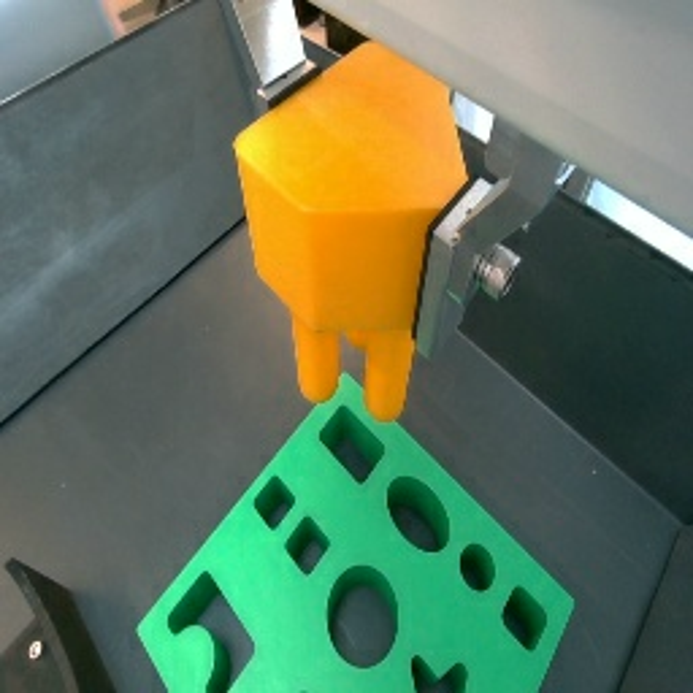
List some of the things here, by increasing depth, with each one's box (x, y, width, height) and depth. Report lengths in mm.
1. black plastic bracket: [0, 560, 114, 133]; 295 mm
2. green board with holes: [138, 376, 436, 317]; 341 mm

